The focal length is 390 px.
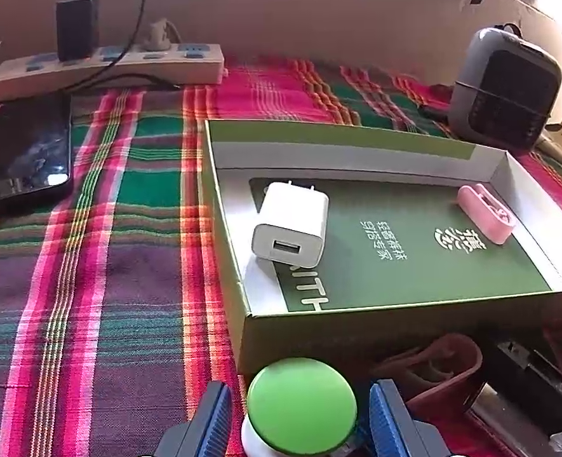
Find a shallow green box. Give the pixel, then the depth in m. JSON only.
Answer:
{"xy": [426, 316], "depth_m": 0.140}

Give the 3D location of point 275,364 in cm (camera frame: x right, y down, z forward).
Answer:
(-0.2, 4.2, 11.6)

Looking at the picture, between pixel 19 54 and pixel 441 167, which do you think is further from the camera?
pixel 19 54

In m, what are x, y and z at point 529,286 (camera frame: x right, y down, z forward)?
(0.162, 0.032, 0.216)

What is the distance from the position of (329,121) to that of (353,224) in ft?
0.48

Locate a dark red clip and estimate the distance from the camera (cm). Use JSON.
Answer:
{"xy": [432, 367], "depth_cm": 14.5}

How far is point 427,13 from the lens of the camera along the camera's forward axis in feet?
1.52

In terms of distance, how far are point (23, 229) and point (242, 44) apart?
37.5cm

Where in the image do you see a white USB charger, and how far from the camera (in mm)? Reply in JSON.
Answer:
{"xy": [289, 231], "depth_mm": 178}

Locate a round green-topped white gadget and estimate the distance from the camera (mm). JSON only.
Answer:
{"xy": [302, 409], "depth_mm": 105}

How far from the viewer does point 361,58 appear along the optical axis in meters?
0.50

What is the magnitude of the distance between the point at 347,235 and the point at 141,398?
0.14 metres

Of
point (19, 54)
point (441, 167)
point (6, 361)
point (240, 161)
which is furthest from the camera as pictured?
point (19, 54)

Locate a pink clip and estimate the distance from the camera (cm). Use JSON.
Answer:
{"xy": [486, 215], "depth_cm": 24.2}

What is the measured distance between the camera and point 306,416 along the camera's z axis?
0.10 m

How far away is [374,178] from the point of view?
0.27 meters

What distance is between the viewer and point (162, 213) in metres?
0.21

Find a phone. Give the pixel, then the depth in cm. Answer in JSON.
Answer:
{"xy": [23, 157], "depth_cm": 21.7}

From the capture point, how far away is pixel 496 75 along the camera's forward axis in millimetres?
337

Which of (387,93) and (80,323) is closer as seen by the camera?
(80,323)

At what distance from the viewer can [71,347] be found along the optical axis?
13.8 centimetres

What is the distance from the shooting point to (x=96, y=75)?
323mm

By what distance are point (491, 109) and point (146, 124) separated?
0.33 m
